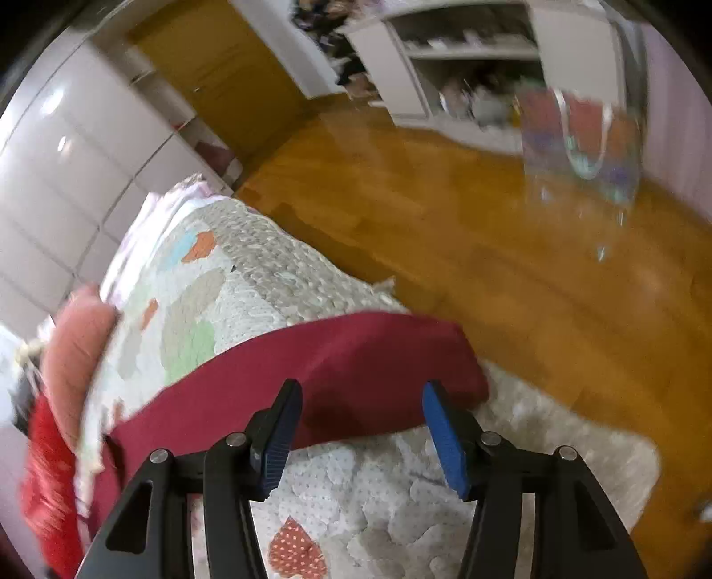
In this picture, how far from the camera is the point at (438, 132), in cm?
approximately 111.6 cm
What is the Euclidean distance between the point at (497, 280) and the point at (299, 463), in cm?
approximately 75.4 cm
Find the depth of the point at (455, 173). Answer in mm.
approximately 976 mm
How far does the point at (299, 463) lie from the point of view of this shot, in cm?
approximately 13.4 cm
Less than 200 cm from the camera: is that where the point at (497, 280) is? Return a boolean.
true
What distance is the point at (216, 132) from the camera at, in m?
approximately 1.897 m
